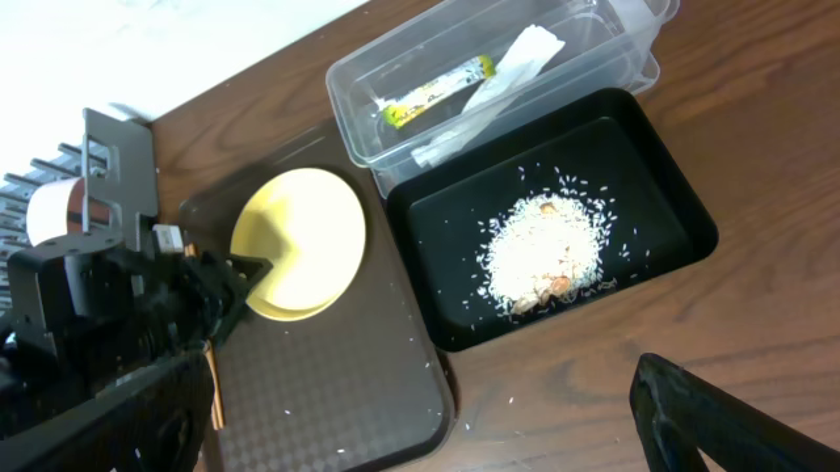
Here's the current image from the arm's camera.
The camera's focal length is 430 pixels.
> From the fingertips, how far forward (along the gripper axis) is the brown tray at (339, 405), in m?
0.269 metres.
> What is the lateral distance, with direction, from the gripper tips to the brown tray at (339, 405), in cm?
Should be 8.5 centimetres left.
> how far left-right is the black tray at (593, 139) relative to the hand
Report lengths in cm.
About 18.4 centimetres right, I think.
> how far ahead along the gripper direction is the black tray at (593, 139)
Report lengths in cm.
The black tray at (593, 139): 37.6 centimetres.
